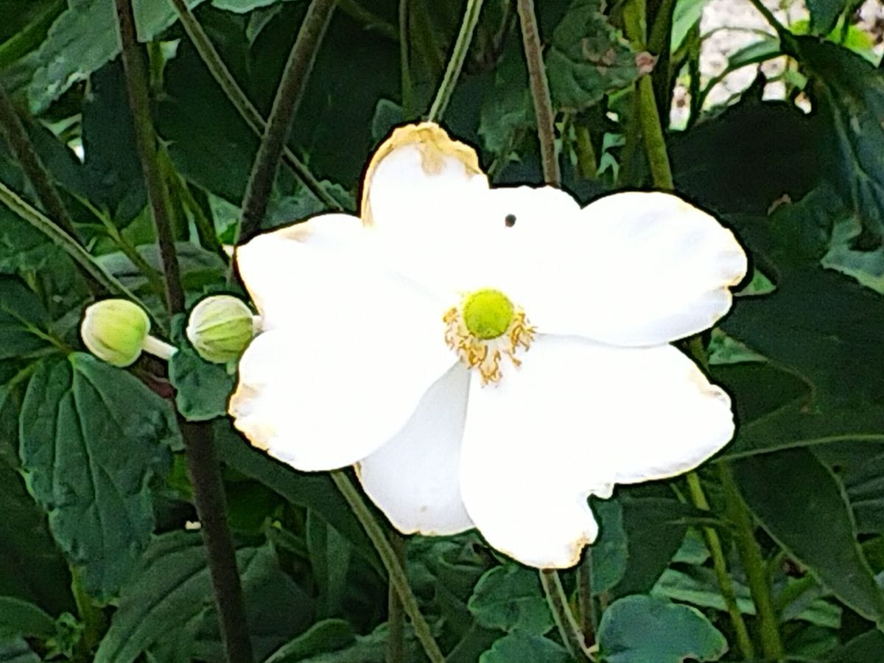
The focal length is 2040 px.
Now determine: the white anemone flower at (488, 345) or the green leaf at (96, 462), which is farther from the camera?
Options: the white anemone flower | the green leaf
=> the green leaf
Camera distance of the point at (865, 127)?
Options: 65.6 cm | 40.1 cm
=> 40.1 cm
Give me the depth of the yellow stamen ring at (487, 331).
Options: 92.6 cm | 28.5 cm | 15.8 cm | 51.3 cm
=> 28.5 cm
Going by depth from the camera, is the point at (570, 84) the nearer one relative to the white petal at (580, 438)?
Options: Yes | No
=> No
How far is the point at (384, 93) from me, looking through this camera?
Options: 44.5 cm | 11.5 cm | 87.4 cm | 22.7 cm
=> 44.5 cm
